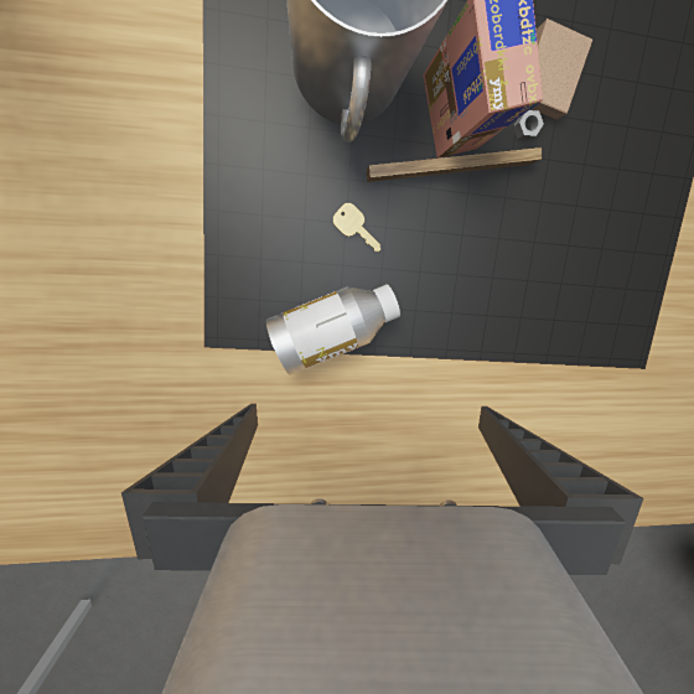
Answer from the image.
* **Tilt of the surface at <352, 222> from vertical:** 90°
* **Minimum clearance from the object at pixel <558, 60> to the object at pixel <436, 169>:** 3 cm
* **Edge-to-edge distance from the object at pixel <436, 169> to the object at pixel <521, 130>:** 1 cm
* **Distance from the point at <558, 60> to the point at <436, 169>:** 13 cm
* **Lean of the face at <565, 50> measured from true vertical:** 90°
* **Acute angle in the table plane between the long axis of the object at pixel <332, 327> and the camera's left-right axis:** 21°
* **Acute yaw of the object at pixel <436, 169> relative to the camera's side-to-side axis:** 7°
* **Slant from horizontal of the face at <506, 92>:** 0°
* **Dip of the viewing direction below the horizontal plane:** 76°
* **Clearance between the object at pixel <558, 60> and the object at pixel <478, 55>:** 4 cm
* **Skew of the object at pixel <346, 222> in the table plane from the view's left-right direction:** 43°
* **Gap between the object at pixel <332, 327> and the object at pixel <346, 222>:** 3 cm
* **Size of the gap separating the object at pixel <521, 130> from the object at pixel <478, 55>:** 4 cm
